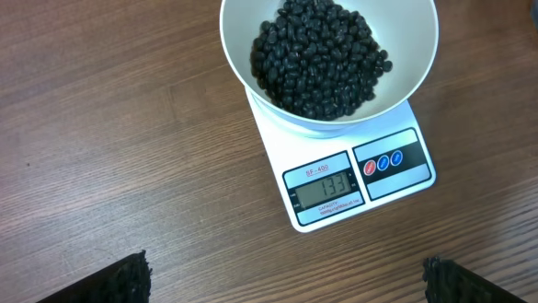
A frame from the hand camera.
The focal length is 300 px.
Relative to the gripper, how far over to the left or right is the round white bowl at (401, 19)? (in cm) right: 9.5
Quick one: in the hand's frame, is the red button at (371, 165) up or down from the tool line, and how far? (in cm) down: 5.6
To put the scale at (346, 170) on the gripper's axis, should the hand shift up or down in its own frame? down
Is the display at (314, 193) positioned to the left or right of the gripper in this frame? right
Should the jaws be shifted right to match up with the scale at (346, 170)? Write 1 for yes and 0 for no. 1
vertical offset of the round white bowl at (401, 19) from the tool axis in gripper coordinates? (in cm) up: 7.3
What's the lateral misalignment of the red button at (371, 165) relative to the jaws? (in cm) right: 7.5
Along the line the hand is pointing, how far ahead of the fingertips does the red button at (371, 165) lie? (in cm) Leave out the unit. 19.3
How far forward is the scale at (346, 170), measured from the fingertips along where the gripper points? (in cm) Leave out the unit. 18.9
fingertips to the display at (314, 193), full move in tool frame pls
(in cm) right: 1.9, down: 7.8, forward: 17.6
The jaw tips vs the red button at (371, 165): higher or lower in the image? lower
